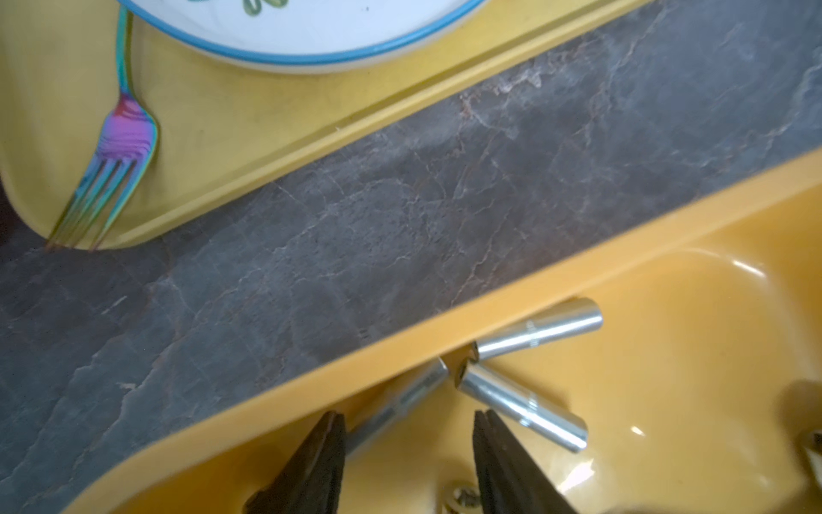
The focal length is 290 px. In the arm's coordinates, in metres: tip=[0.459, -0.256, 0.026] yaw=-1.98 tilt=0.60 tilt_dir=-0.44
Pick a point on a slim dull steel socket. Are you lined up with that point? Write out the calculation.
Slim dull steel socket: at (402, 401)
Going straight down, the gripper lands at: (407, 412)
Offset right in the image: about -0.002 m
Offset up in the image: about 0.005 m
Image right, in the arm's axes = (cos(yaw), sin(yaw)) = (cos(-1.98), sin(-1.98)) = (-0.398, -0.917)
Image up, in the arm's axes = (-sin(yaw), cos(yaw)) = (0.917, -0.398)
Move = offset right * image right + offset up * image up = -0.002 * (-0.398, -0.917) + 0.005 * (0.917, -0.398) = (0.005, 0.000) m
Goal = tip + move = (0.459, -0.256) + (0.005, 0.000) = (0.464, -0.256) m
Length of the move = sqrt(0.005^2 + 0.000^2) = 0.005 m
Lined up (within 0.02 m)? 0.005 < 0.02, so yes
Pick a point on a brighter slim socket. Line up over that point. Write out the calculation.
Brighter slim socket: at (521, 411)
Going straight down, the gripper lands at: (407, 412)
Offset right in the image: about 0.040 m
Offset up in the image: about 0.002 m
Image right, in the arm's axes = (cos(yaw), sin(yaw)) = (cos(-1.98), sin(-1.98)) = (-0.398, -0.917)
Image up, in the arm's axes = (-sin(yaw), cos(yaw)) = (0.917, -0.398)
Move = offset right * image right + offset up * image up = 0.040 * (-0.398, -0.917) + 0.002 * (0.917, -0.398) = (-0.014, -0.037) m
Goal = tip + move = (0.459, -0.256) + (-0.014, -0.037) = (0.445, -0.293) m
Length of the move = sqrt((-0.014)^2 + (-0.037)^2) = 0.040 m
Lined up before moving (within 0.02 m)? 0.040 >= 0.02, so no
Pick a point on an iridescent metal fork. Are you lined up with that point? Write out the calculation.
Iridescent metal fork: at (119, 146)
Going straight down, the gripper lands at: (407, 412)
Offset right in the image: about -0.115 m
Offset up in the image: about 0.096 m
Image right, in the arm's axes = (cos(yaw), sin(yaw)) = (cos(-1.98), sin(-1.98)) = (-0.398, -0.917)
Image up, in the arm's axes = (-sin(yaw), cos(yaw)) = (0.917, -0.398)
Move = offset right * image right + offset up * image up = -0.115 * (-0.398, -0.917) + 0.096 * (0.917, -0.398) = (0.134, 0.067) m
Goal = tip + move = (0.459, -0.256) + (0.134, 0.067) = (0.593, -0.189) m
Length of the move = sqrt(0.134^2 + 0.067^2) = 0.150 m
Lined up (within 0.02 m)? 0.150 >= 0.02, so no
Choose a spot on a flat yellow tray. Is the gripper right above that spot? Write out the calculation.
Flat yellow tray: at (266, 111)
Going straight down, the gripper lands at: (407, 412)
Offset right in the image: about -0.057 m
Offset up in the image: about 0.111 m
Image right, in the arm's axes = (cos(yaw), sin(yaw)) = (cos(-1.98), sin(-1.98)) = (-0.398, -0.917)
Image up, in the arm's axes = (-sin(yaw), cos(yaw)) = (0.917, -0.398)
Move = offset right * image right + offset up * image up = -0.057 * (-0.398, -0.917) + 0.111 * (0.917, -0.398) = (0.124, 0.008) m
Goal = tip + move = (0.459, -0.256) + (0.124, 0.008) = (0.583, -0.248) m
Length of the move = sqrt(0.124^2 + 0.008^2) = 0.124 m
Lined up (within 0.02 m)? 0.124 >= 0.02, so no
